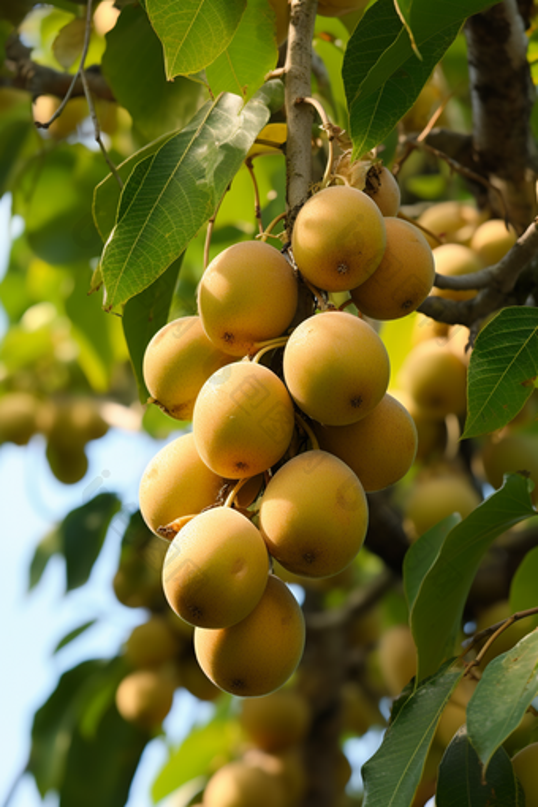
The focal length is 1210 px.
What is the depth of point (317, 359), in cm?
43.0
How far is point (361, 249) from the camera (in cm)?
44.6
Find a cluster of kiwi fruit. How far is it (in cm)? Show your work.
Position in the image: (282, 426)
Edge pixels: (211, 678), (344, 170)
Apparent size = √((344 − 211)² + (678 − 170)²) = 525 px
Actual size ≈ 19.1 cm
Depth = focal length × actual size / apparent size = 1210 × 19.1 / 525 = 44.0 cm
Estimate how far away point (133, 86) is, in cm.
62.7
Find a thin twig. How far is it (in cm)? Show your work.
Position in the image: (98, 130)
Edge pixels: (81, 73), (121, 189)
Apparent size = √((121 − 81)² + (189 − 73)²) = 123 px
Actual size ≈ 5.2 cm
Depth = focal length × actual size / apparent size = 1210 × 5.2 / 123 = 51.2 cm
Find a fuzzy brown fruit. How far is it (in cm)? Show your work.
Position in the image: (255, 646)
Edge pixels: (214, 682), (298, 606)
Apparent size = √((298 − 214)² + (682 − 606)²) = 113 px
Actual size ≈ 4.1 cm
Depth = focal length × actual size / apparent size = 1210 × 4.1 / 113 = 43.9 cm
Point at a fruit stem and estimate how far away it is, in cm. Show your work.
Position in the image: (329, 136)
Edge pixels: (315, 98), (328, 184)
Apparent size = √((328 − 315)² + (184 − 98)²) = 87 px
Actual size ≈ 3.5 cm
Depth = focal length × actual size / apparent size = 1210 × 3.5 / 87 = 48.7 cm
